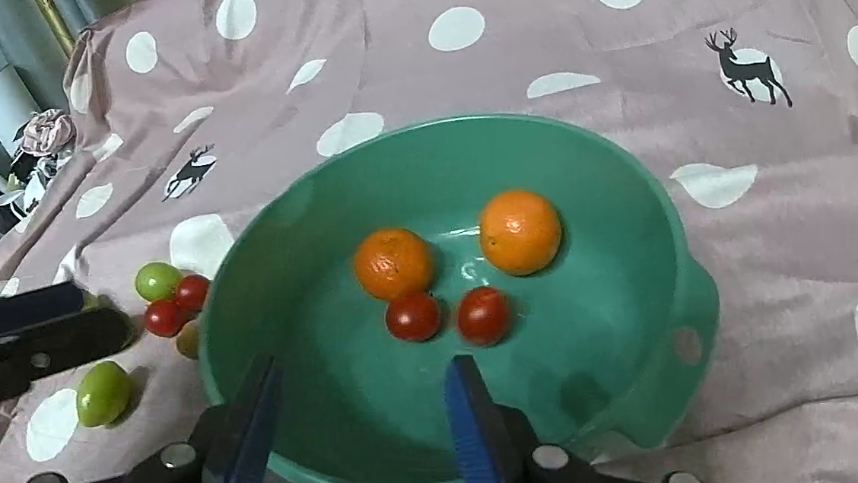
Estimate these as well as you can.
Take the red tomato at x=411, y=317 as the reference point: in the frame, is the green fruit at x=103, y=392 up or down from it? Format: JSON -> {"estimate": "down"}
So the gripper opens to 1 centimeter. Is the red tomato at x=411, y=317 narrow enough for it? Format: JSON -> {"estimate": false}
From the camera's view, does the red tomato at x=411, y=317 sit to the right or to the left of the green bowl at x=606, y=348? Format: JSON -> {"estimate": "left"}
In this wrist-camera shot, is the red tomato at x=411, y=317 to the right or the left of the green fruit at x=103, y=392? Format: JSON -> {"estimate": "right"}
